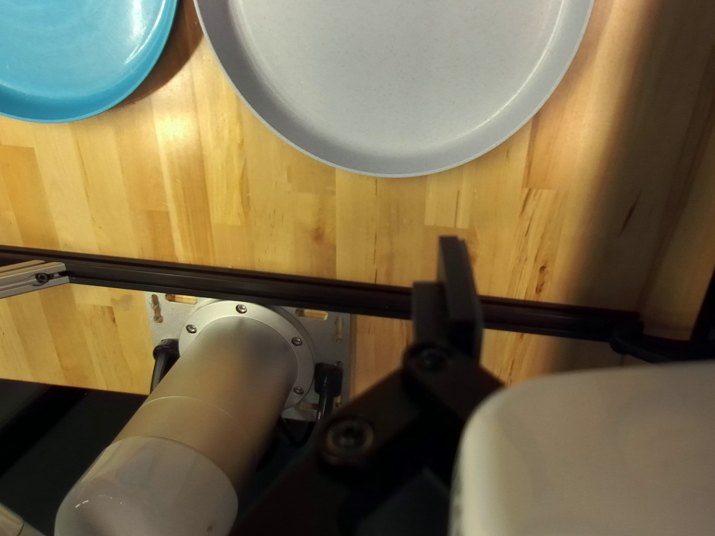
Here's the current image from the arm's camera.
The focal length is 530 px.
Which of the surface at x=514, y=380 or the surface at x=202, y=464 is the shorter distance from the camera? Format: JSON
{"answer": "surface at x=202, y=464"}
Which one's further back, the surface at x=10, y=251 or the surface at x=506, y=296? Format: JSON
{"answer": "surface at x=10, y=251"}
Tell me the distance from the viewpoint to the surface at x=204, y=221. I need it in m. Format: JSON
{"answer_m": 0.449}
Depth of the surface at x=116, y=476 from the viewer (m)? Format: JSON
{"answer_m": 0.327}
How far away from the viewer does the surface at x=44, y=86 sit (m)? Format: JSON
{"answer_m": 0.414}
